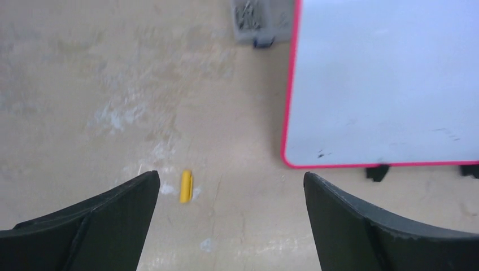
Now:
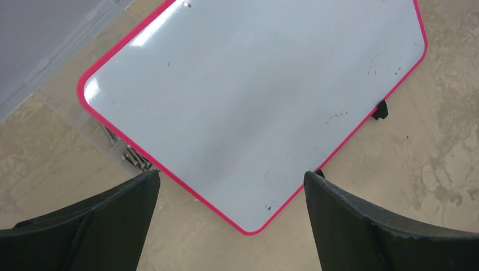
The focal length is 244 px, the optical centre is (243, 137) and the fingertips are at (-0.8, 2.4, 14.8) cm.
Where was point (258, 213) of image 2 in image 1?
[311, 151]
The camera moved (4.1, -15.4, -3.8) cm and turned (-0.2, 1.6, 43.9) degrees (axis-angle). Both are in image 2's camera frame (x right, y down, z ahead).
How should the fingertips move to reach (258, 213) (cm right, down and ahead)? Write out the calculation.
In image 1: (311, 151)
Lens distortion: small
Without the rotation = (311, 151) rotated by (0.2, -1.6, -43.9) degrees = (295, 102)
Disparity in y = 102 - 213 = -111 px
Pixels from centre = 102 - 137 = -35 px
Depth = (focal length · move down - pixels from centre · move ahead) / disparity = (244 · (-15.4) - (-35) · (-3.8)) / (-111) = (-3757.6 - 133) / (-111) = -3890.6 / (-111) = 35.1 cm
Right of the camera = (x - centre x) · depth / focal length = (258 - 243) · 35.1 / 244 = 2.2 cm
Down from the camera = (y - centre y) · depth / focal length = (213 - 137) · 35.1 / 244 = 10.9 cm
Offset = (right, down, depth) - fingertips = (2.2, 10.9, 35.1) - (-0.8, 2.4, 14.8) = (3.0, 8.5, 20.3) cm
Would the fingertips close on that exact spot? no
